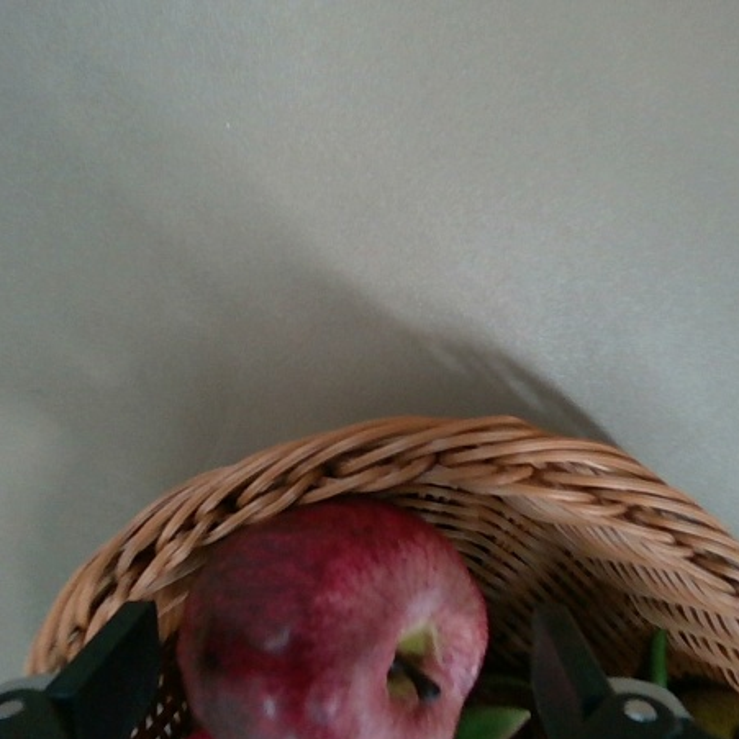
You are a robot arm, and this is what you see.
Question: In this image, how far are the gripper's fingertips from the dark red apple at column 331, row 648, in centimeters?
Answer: ~3 cm

